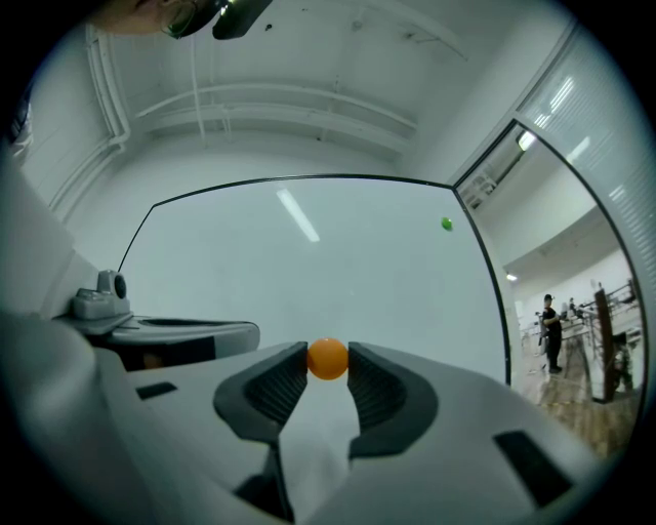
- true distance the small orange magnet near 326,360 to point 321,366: 0.6 centimeters
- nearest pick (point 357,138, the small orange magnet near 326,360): the small orange magnet near 326,360
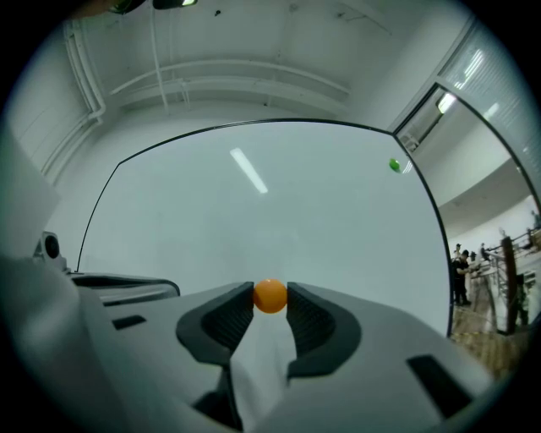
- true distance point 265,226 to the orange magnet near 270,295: 9.7 centimeters
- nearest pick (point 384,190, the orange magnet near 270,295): the orange magnet near 270,295
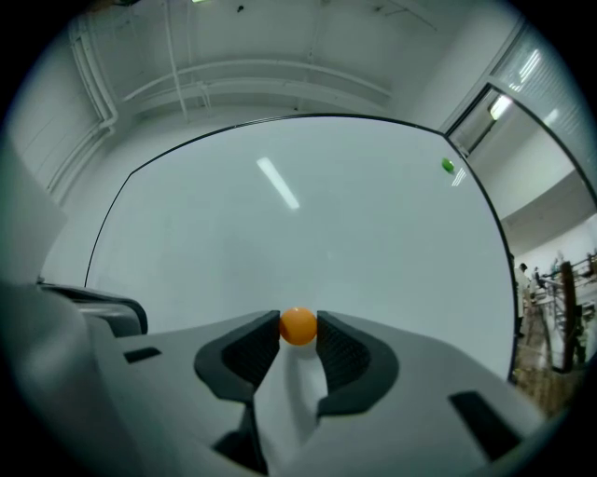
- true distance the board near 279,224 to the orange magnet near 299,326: 10.5 centimeters
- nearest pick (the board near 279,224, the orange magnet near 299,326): the orange magnet
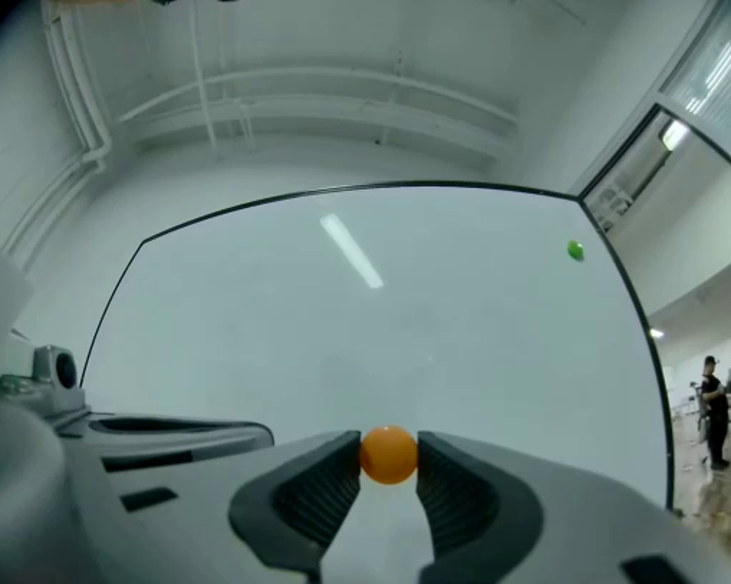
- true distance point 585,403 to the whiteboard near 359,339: 26.1 centimeters
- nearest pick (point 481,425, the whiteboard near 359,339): point 481,425
